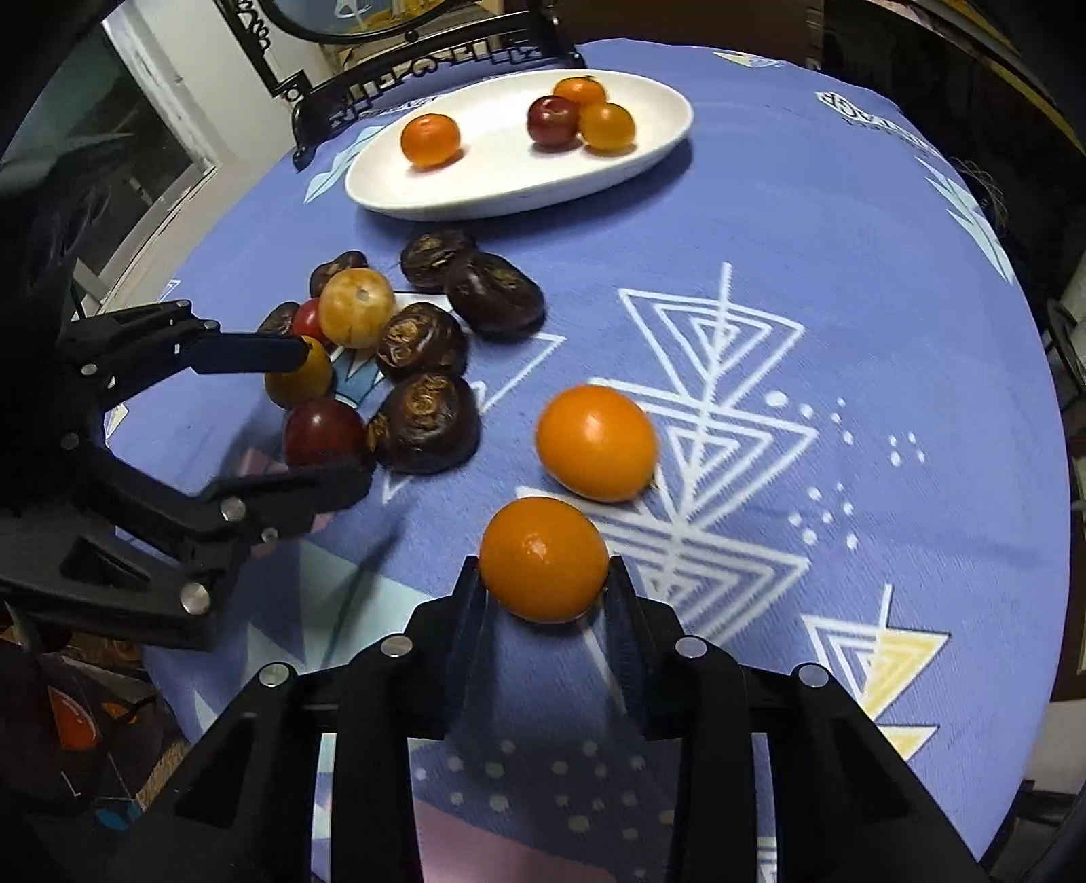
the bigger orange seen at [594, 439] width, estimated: 4.0 centimeters
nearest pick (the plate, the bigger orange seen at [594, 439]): The bigger orange
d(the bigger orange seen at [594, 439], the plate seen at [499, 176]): 21.6 centimeters
